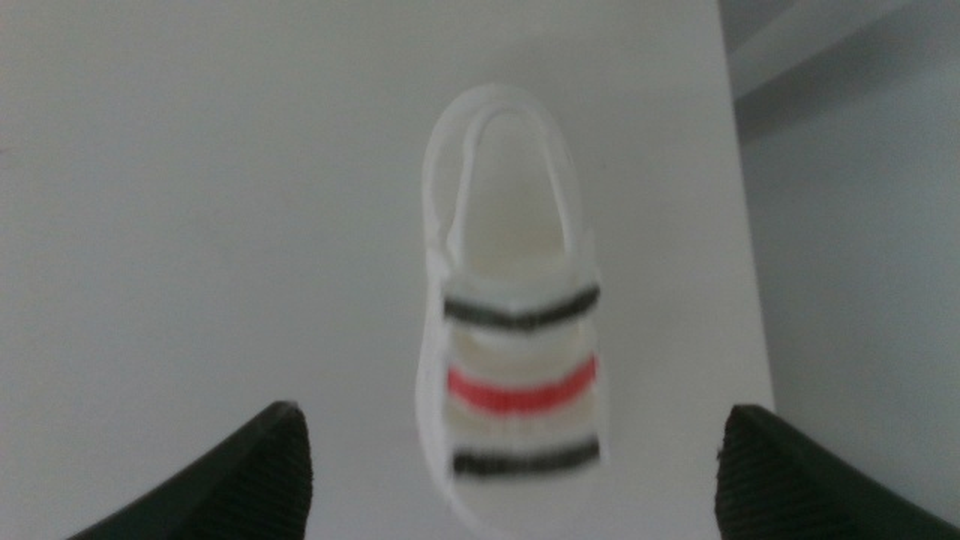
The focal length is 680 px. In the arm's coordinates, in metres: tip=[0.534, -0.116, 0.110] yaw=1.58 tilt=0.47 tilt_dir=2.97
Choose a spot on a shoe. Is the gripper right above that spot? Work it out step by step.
Shoe: at (512, 389)
Where the gripper would land: (482, 421)
Offset right in the picture ≈ 0.007 m
Offset up in the picture ≈ 0.009 m
Picture right, in the arm's axes = (cos(yaw), sin(yaw)) = (cos(1.58), sin(1.58)) = (-0.009, 1.000)
Picture up, in the arm's axes = (-sin(yaw), cos(yaw)) = (-1.000, -0.009)
Move = offset right · picture right + offset up · picture up = 0.007 · (-0.009, 1.000) + 0.009 · (-1.000, -0.009) = (-0.009, 0.007) m
Target = tip + move = (0.534, -0.116) + (-0.009, 0.007) = (0.525, -0.109) m
Distance to move = √((-0.009)² + 0.007²) = 0.011 m
Lined up (within 0.02 m)? 0.011 < 0.02, so yes
